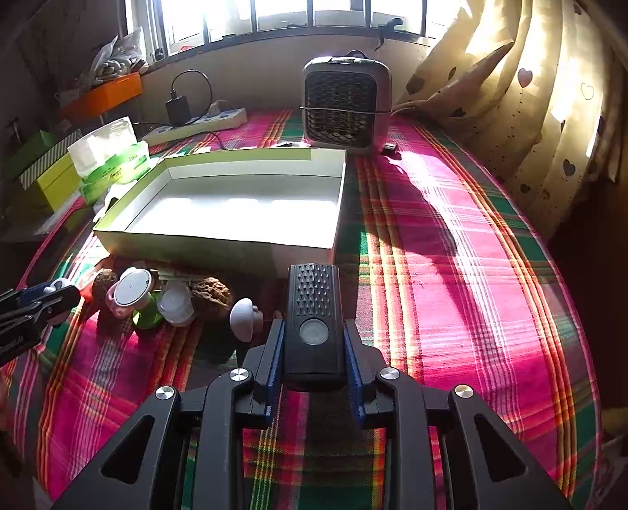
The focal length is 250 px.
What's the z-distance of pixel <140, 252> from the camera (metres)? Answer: Roughly 0.181 metres from the viewpoint.
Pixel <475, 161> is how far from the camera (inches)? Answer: It's roughly 13.1 inches from the lens.
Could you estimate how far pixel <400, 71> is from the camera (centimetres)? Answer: I'd say 46.3 centimetres.
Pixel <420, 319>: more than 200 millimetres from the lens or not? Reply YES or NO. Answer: NO
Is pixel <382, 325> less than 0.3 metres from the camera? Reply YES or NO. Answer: YES
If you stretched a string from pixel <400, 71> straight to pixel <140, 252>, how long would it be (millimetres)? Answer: Close to 646 millimetres.
